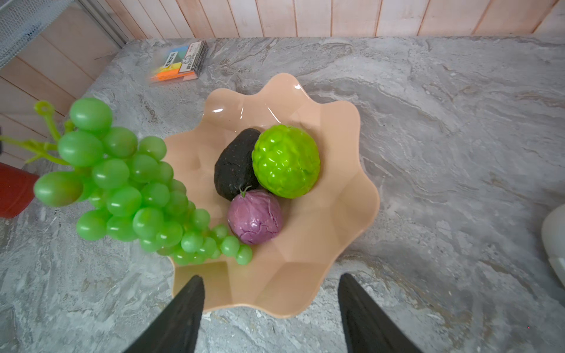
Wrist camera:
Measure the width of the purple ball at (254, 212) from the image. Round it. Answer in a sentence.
To fit around the purple ball at (254, 212), the fingers should spread 5 cm.

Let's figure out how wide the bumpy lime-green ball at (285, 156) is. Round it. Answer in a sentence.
The bumpy lime-green ball at (285, 156) measures 7 cm across.

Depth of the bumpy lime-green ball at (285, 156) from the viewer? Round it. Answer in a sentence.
The bumpy lime-green ball at (285, 156) has a depth from the camera of 19 cm.

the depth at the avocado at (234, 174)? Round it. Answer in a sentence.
From the viewpoint of this photo, the avocado at (234, 174) is 23 cm away.

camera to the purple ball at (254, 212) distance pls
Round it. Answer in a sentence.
From where the picture was taken, the purple ball at (254, 212) is about 19 cm away.

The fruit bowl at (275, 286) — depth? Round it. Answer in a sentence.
The range from the camera to the fruit bowl at (275, 286) is 17 cm.

